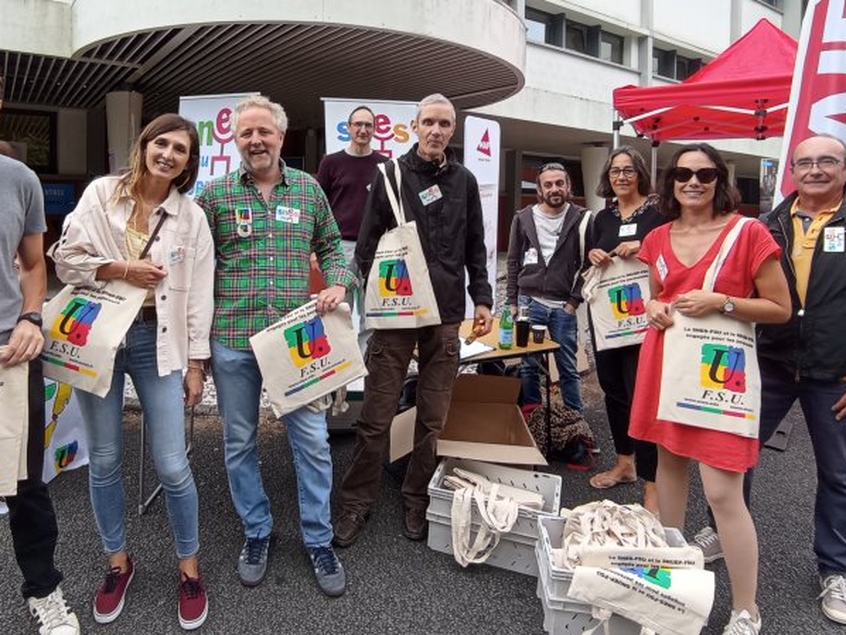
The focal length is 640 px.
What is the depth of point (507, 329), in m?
3.941
